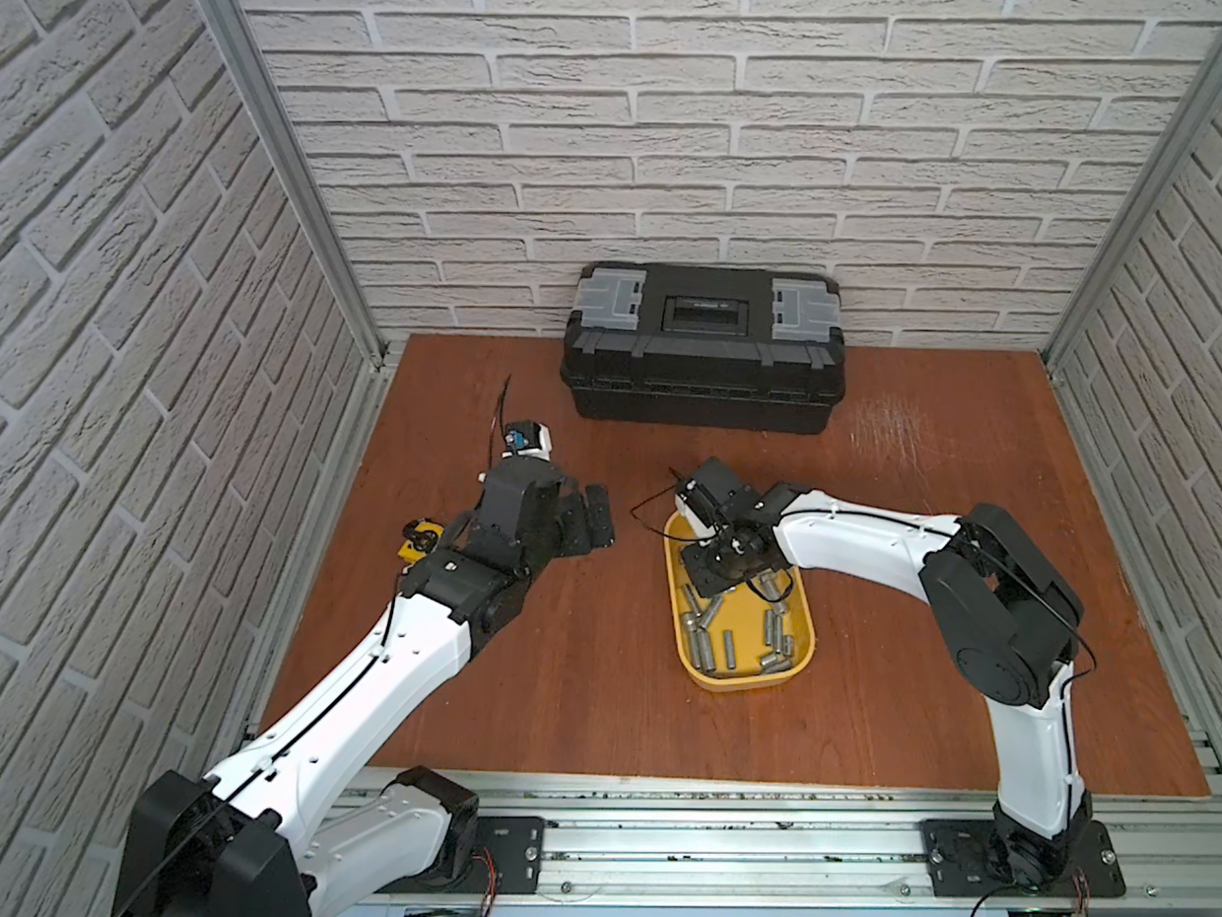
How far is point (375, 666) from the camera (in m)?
0.499
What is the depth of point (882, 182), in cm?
103.4
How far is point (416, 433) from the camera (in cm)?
112.1
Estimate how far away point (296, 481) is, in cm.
103.7
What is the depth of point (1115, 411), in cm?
111.1
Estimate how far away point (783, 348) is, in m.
0.996
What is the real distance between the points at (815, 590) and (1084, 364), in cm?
64.3
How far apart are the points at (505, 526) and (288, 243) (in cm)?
66.4
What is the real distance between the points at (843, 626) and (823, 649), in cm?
4.2
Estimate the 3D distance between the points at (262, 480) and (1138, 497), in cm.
123.4
